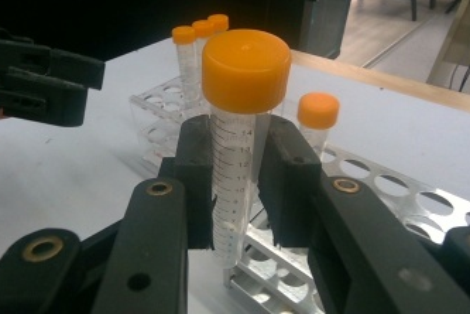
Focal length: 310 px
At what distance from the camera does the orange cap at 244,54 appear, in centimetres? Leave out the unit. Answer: 6.2
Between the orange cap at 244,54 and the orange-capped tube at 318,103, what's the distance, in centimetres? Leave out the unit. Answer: 10.9
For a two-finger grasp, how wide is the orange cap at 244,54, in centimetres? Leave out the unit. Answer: 1.8
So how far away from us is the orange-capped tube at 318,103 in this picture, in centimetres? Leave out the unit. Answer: 15.9
